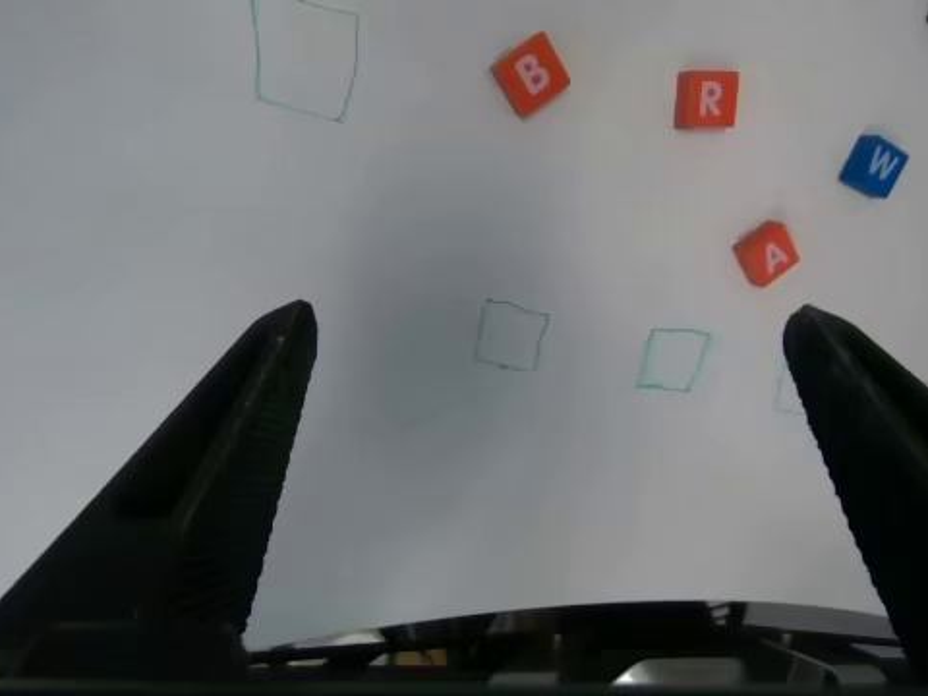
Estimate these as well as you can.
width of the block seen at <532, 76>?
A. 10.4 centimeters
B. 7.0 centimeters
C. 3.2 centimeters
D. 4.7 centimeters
C. 3.2 centimeters
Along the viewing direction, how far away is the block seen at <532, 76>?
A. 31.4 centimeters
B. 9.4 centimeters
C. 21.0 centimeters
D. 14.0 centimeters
A. 31.4 centimeters
